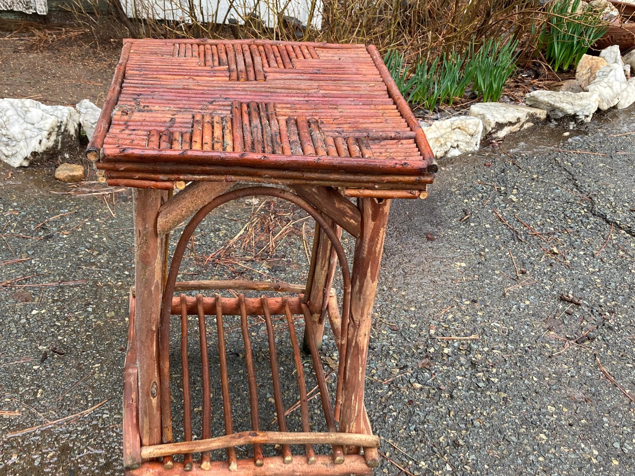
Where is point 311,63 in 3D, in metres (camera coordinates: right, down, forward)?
(-0.02, -0.54, 1.95)

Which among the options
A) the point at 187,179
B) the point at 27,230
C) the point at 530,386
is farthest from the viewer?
the point at 27,230

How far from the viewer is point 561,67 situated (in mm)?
4950

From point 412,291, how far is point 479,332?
356 mm

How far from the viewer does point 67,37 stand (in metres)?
4.74

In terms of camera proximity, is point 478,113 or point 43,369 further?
point 478,113

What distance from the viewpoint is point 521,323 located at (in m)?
2.81

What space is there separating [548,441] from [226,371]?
3.82 feet

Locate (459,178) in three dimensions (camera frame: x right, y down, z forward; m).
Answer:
(0.84, -0.35, 3.83)

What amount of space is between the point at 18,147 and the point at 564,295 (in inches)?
114

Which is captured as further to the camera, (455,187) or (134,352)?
(455,187)

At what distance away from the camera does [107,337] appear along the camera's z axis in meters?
2.45

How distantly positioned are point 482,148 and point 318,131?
282 centimetres

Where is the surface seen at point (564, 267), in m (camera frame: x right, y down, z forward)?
(1.20, 0.15, 3.17)

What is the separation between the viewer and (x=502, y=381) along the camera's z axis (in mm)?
2502

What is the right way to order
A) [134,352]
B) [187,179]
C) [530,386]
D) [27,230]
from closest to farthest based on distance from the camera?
[187,179] < [134,352] < [530,386] < [27,230]

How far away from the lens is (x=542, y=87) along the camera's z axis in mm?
4787

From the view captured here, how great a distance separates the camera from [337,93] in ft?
5.72

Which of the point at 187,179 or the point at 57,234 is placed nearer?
the point at 187,179

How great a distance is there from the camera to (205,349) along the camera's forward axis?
2.19 meters

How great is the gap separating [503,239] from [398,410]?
53.9 inches

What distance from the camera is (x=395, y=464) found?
2.12 m

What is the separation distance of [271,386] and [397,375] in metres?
0.49
